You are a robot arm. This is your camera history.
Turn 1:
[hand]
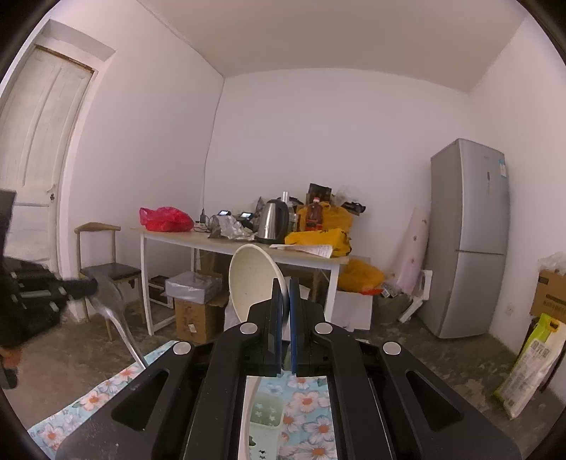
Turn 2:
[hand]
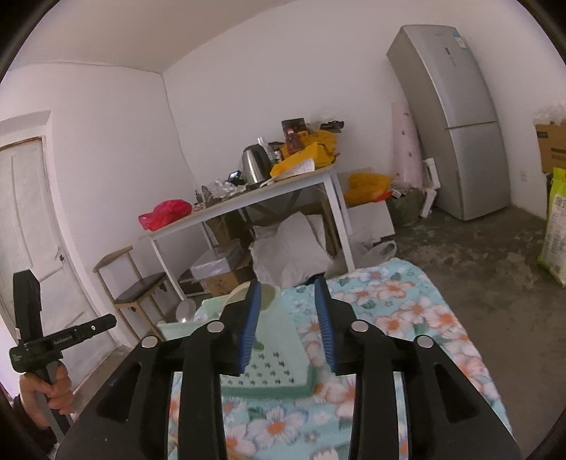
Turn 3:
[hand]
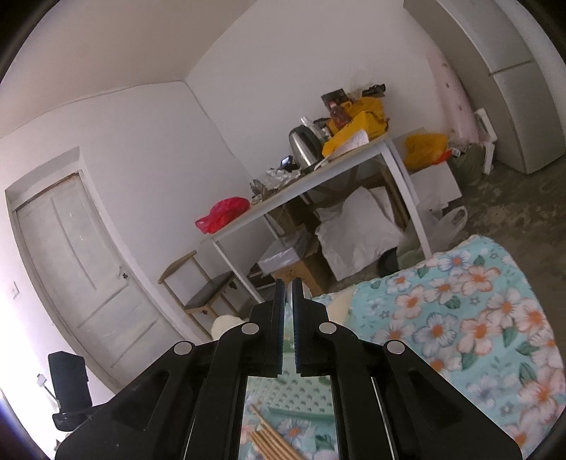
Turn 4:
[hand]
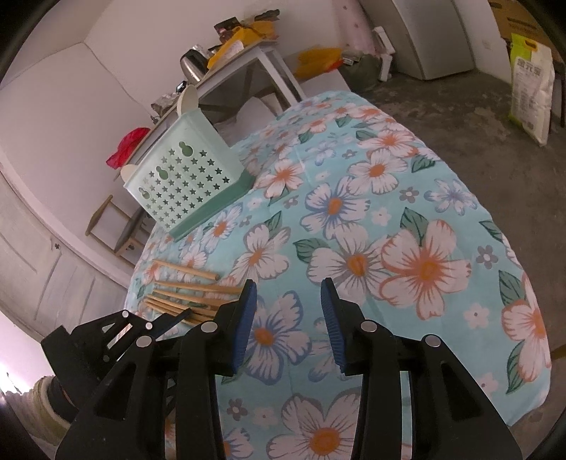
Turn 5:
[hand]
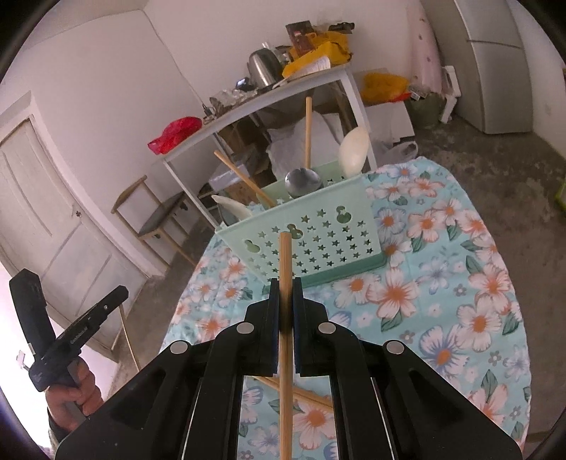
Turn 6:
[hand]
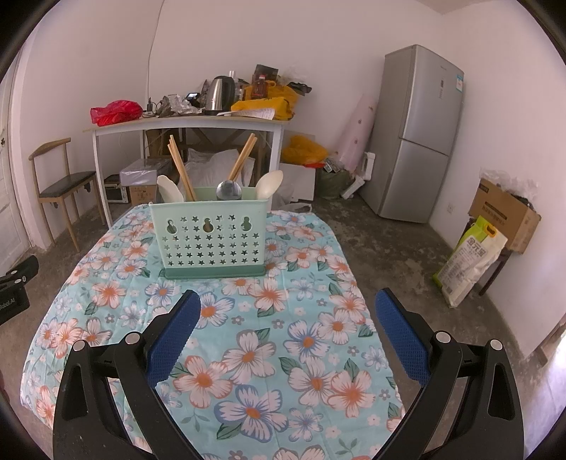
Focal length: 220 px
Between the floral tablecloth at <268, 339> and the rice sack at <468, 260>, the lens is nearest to the floral tablecloth.
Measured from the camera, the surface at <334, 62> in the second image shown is 62.1 inches away.
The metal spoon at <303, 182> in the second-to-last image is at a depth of 8.4 inches.
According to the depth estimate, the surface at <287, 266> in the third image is 51.4 inches from the camera.
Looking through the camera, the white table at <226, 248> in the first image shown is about 35.2 inches away.
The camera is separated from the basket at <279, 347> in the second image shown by 8.5 inches.
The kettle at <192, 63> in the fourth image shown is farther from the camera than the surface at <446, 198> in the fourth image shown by 23.4 inches.
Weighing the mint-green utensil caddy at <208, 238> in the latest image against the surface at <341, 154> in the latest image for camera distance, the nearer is the mint-green utensil caddy at <208, 238> in the latest image.
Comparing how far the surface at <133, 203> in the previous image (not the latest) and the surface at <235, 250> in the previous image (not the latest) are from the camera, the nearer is the surface at <235, 250> in the previous image (not the latest).
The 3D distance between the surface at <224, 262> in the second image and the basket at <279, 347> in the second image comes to 43.1 inches.
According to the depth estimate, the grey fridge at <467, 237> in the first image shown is 47.7 inches from the camera.
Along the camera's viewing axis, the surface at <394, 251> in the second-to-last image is 10.7 inches out.
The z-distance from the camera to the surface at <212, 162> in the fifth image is 84.2 inches.
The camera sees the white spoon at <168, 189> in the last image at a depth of 10.8 inches.
